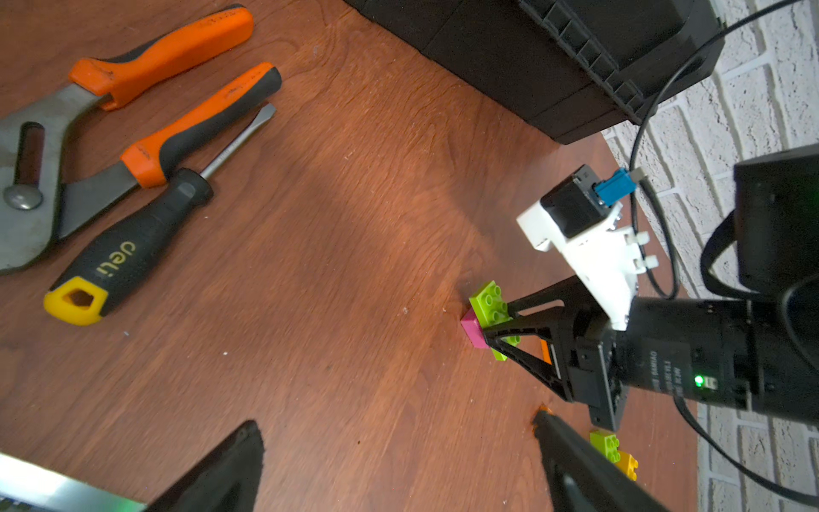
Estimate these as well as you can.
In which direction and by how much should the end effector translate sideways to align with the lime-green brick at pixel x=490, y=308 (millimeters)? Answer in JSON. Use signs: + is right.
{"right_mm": 85}
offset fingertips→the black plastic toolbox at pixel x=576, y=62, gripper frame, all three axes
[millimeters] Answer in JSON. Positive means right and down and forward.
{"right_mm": 175, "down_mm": -127, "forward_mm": 282}
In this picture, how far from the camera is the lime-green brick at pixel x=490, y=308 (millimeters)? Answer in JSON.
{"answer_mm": 278}
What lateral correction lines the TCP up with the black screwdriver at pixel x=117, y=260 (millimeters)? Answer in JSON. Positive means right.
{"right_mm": -132}
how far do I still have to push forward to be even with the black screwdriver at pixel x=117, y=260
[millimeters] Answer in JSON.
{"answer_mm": 57}
